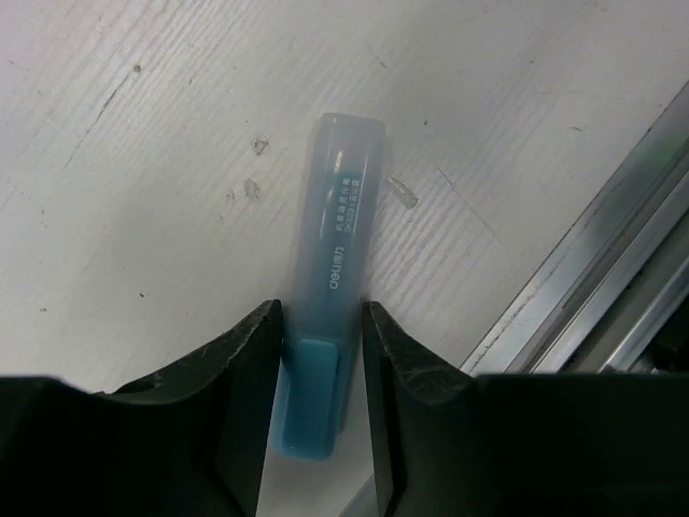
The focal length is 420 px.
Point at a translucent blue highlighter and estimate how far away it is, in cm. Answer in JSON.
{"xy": [339, 237], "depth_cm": 14.1}
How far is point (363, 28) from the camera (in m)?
0.142
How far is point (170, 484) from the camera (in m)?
0.061
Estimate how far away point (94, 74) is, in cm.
14.0
